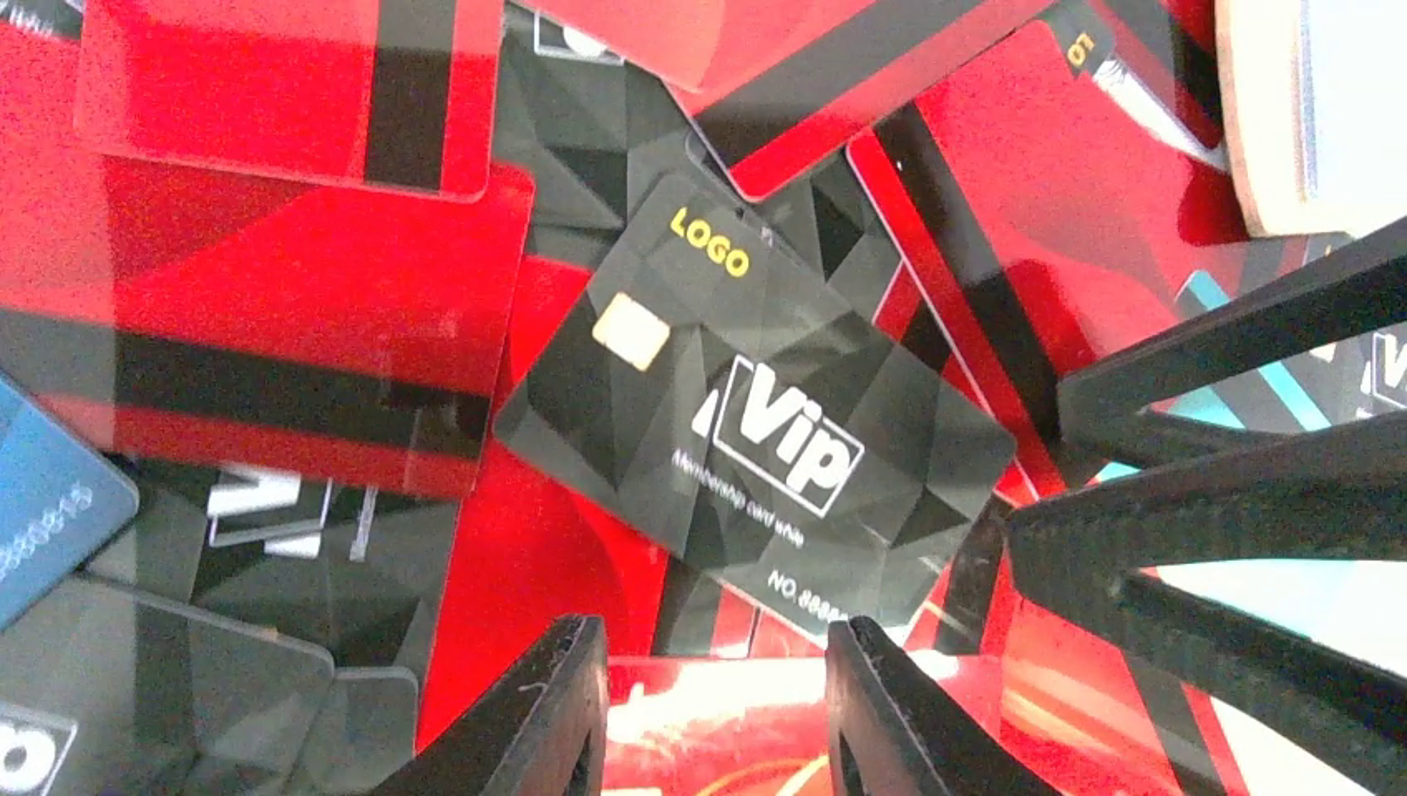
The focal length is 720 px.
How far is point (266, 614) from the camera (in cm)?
10.7
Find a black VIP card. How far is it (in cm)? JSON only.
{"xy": [720, 405], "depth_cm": 12.7}
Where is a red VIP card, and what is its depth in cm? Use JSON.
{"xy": [319, 92], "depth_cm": 10.7}
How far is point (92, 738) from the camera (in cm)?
10.1
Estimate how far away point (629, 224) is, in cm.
12.2
